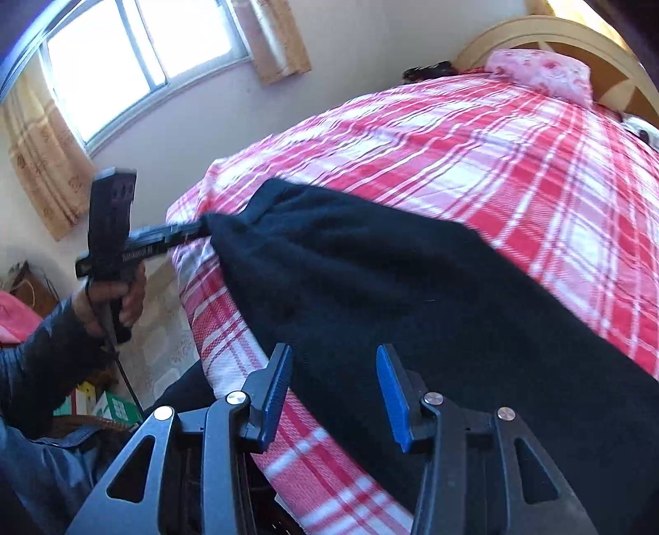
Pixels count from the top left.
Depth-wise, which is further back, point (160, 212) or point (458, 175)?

It would be point (160, 212).

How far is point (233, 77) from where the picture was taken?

Maybe 35.3 inches.

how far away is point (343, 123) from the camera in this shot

Close to 16.2 inches.

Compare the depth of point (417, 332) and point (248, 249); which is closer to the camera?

Point (417, 332) is closer to the camera.

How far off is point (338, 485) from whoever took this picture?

That's 4.1 inches.

